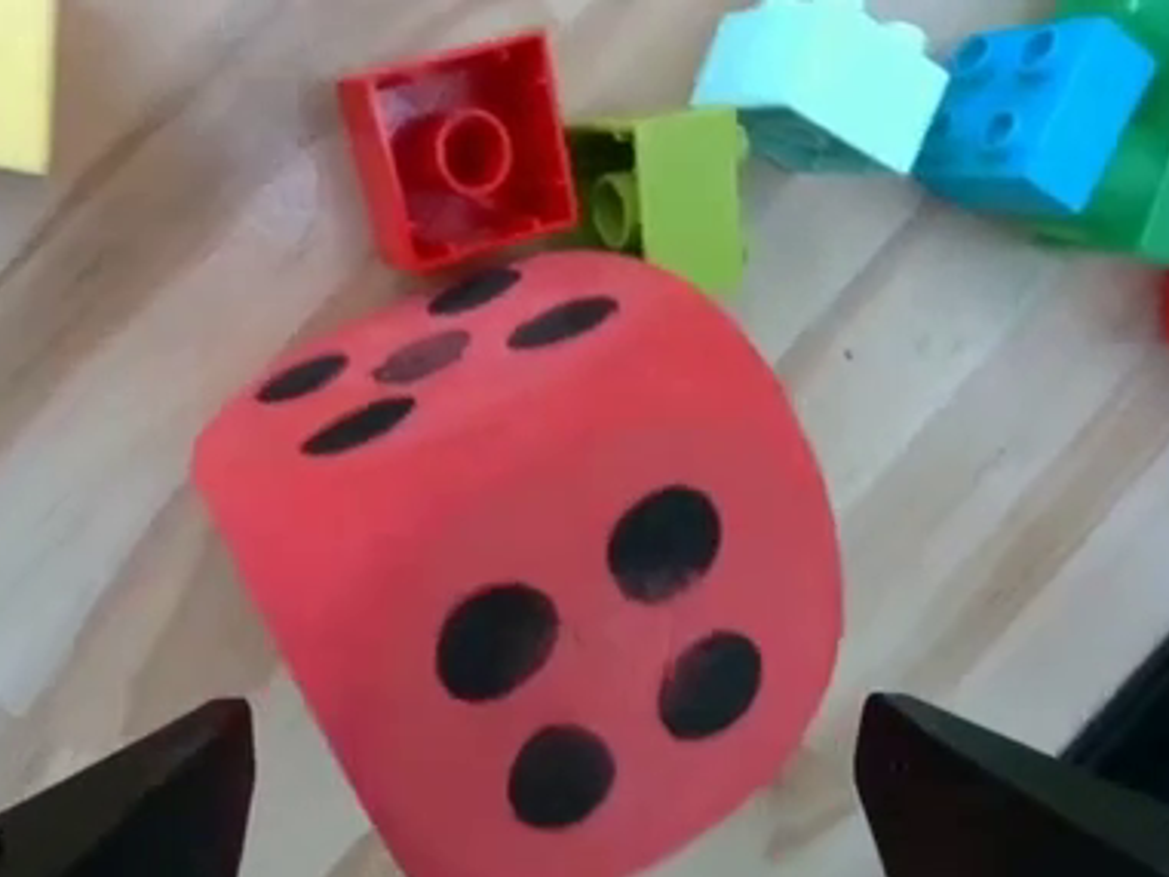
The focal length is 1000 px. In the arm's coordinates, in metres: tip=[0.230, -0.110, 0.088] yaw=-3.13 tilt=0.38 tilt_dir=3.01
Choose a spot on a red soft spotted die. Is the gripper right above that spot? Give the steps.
Red soft spotted die: at (529, 568)
Spot straight below the gripper: (512, 671)
Error right in the picture ≈ 0.003 m
Error up in the picture ≈ 0.013 m
Picture right, in the arm's axes = (cos(yaw), sin(yaw)) = (cos(-3.13), sin(-3.13)) = (-1.000, -0.012)
Picture up, in the arm's axes = (-sin(yaw), cos(yaw)) = (0.012, -1.000)
Move = error right × picture right + error up × picture up = 0.003 × (-1.000, -0.012) + 0.013 × (0.012, -1.000) = (-0.003, -0.013) m
Goal = tip + move = (0.230, -0.110) + (-0.003, -0.013) = (0.227, -0.123) m
Length of the move = √((-0.003)² + (-0.013)²) = 0.013 m
Lined up (within 0.02 m)? 0.013 < 0.02, so yes
